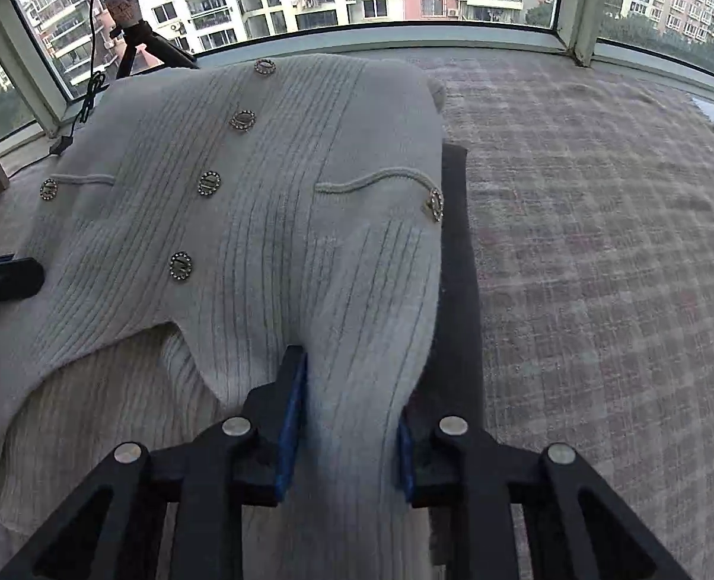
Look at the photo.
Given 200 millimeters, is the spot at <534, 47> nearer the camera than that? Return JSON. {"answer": false}
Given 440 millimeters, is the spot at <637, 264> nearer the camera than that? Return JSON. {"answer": true}
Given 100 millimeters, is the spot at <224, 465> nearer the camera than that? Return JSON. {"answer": true}
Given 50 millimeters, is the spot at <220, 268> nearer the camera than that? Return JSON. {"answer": false}
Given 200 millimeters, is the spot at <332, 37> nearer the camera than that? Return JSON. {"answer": false}
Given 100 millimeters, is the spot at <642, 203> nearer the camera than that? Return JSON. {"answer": false}
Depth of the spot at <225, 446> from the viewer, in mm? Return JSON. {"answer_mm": 69}
